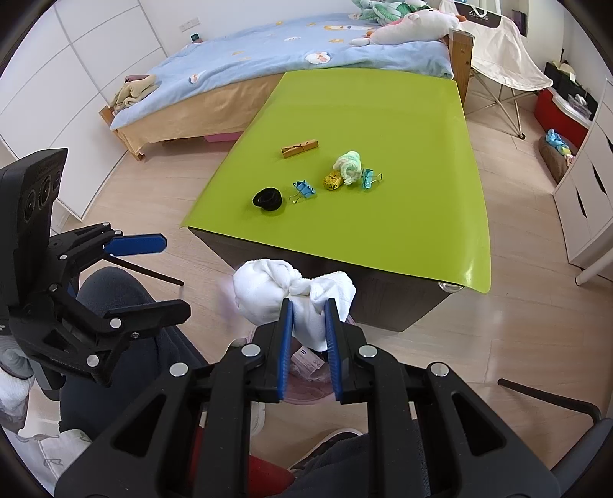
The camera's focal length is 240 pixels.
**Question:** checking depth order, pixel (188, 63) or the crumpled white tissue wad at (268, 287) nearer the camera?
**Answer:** crumpled white tissue wad at (268, 287)

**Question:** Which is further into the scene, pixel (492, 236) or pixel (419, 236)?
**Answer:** pixel (492, 236)

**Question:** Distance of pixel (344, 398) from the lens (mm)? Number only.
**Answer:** 63

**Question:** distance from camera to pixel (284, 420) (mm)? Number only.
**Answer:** 500

